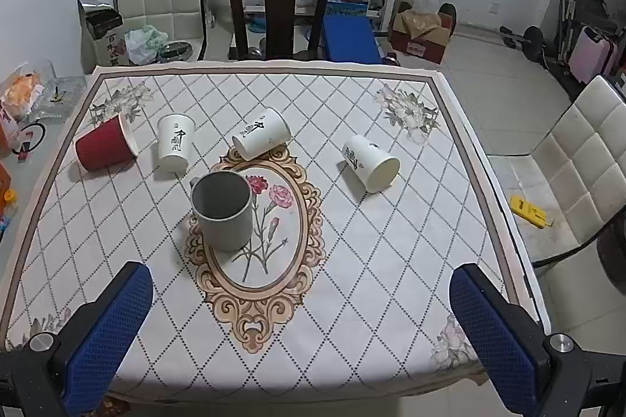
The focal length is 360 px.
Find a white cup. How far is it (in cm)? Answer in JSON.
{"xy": [375, 168], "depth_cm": 56.9}
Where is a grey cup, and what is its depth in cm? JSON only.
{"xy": [220, 197], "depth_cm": 51.2}
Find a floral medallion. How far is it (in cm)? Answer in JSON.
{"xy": [256, 286], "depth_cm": 49.3}
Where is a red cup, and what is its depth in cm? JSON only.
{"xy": [110, 144], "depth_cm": 57.0}
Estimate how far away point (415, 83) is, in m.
0.839
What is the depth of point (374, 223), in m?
0.574
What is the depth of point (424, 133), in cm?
72.4
